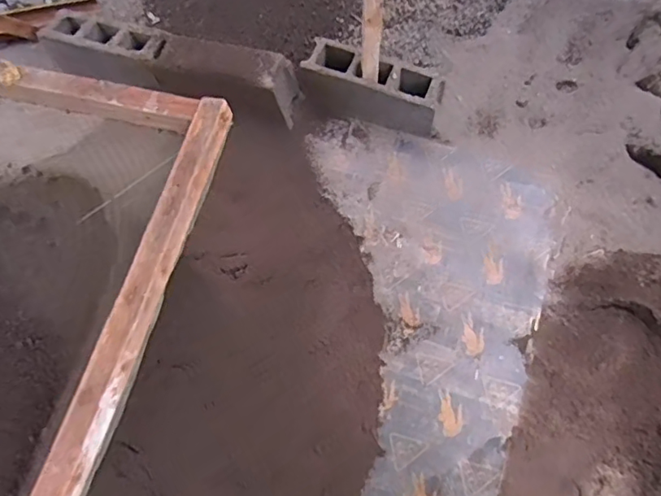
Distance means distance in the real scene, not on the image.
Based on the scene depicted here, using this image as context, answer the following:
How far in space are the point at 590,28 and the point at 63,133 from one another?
1.673m

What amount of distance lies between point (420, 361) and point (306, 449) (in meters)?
0.340

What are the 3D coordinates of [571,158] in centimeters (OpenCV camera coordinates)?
(65.9, -24.3, 141.1)

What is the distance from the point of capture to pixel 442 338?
1303 mm

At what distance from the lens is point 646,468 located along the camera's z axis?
1.104 m

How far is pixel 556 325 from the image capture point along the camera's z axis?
128.0 centimetres

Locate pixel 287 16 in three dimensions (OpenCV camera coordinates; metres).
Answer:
(-0.126, -0.688, 1.600)

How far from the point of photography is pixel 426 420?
122.4 centimetres

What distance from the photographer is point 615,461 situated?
1.143 m

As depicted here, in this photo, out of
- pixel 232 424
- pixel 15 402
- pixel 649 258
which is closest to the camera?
pixel 15 402

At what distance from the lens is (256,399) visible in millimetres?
1115

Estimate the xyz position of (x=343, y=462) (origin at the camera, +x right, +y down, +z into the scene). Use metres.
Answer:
(0.030, 0.473, 1.179)

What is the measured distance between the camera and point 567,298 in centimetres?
129.4

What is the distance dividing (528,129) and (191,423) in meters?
1.163

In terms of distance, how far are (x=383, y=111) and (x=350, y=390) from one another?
2.535 ft

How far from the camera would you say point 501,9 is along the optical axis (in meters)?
1.665

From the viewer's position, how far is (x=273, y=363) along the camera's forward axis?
45.11 inches

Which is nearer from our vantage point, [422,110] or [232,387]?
[232,387]

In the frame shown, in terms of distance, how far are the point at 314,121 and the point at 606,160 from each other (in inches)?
32.45

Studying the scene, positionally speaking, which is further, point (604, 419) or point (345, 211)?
point (345, 211)

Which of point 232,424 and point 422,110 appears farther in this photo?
point 422,110

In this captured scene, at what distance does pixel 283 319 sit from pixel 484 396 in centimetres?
50.6

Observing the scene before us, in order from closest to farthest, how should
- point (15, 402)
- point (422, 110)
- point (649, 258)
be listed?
point (15, 402)
point (649, 258)
point (422, 110)
